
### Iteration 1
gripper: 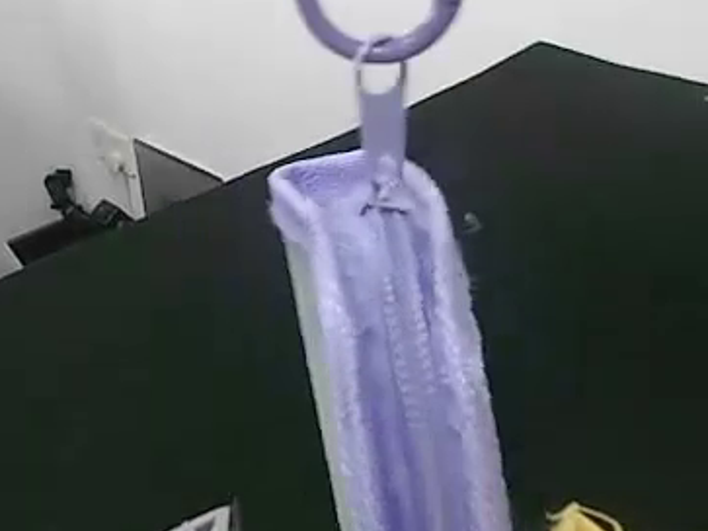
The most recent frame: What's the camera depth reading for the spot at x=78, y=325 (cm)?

43.9 centimetres.

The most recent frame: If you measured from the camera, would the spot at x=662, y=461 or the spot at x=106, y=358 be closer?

The spot at x=662, y=461.


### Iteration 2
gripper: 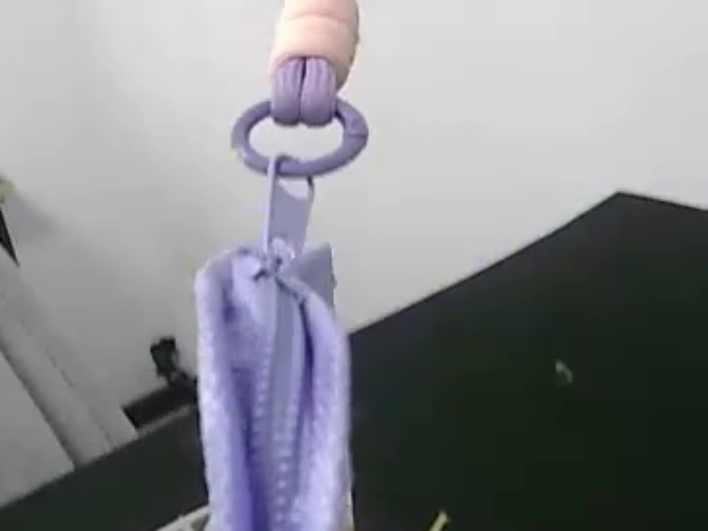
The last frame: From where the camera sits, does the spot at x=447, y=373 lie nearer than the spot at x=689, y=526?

No.


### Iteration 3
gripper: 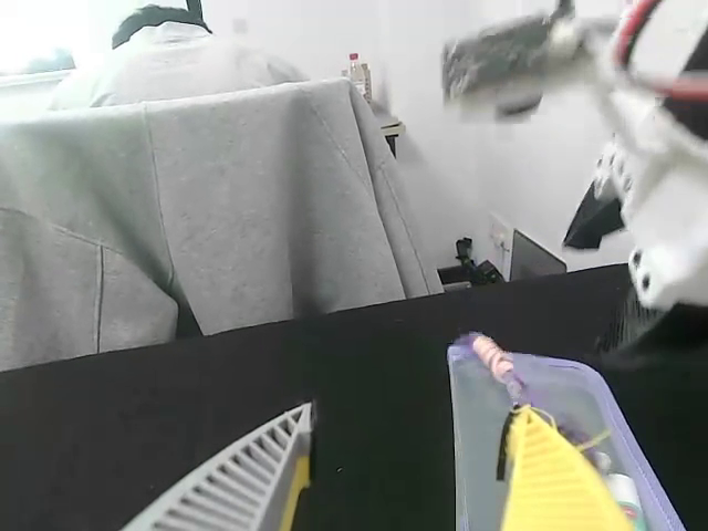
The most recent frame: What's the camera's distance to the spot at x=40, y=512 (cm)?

35.1 centimetres.

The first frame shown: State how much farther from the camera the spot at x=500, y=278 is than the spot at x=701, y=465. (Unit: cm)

8.7 centimetres.


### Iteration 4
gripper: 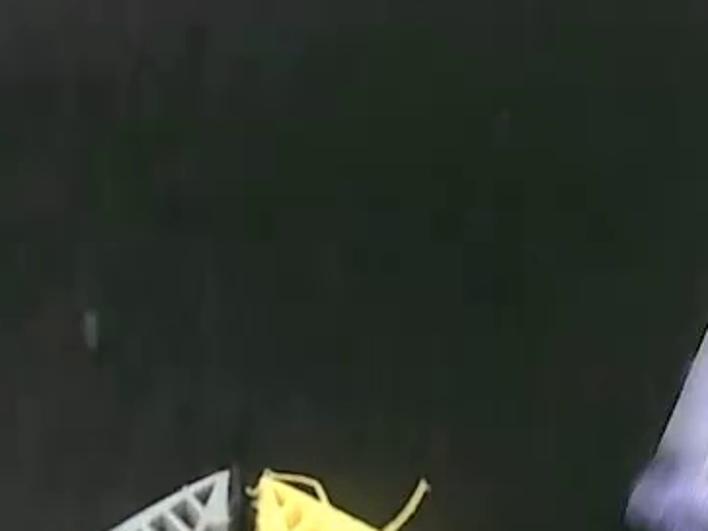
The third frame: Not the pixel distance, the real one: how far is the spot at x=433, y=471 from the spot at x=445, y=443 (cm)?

2.6 centimetres.

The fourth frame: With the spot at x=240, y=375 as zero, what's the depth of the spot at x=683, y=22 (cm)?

7.8 centimetres.

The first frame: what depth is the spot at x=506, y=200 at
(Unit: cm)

49.3 centimetres.

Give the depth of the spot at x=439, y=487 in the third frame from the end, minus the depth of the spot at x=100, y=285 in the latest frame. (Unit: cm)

21.2 centimetres.

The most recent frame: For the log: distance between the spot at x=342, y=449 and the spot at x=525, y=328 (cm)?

6.5 centimetres.

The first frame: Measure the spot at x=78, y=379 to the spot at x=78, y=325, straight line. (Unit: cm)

3.8 centimetres.

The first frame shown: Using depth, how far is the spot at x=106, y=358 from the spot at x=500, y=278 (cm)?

19.6 centimetres.

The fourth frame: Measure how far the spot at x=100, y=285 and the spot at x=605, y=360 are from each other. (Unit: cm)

14.7 centimetres.

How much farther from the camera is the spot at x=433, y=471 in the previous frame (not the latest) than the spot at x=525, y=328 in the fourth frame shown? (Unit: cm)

7.5 centimetres.

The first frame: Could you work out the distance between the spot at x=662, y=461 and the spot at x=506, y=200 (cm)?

17.7 centimetres.

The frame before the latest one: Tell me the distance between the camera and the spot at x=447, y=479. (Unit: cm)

33.4 centimetres.

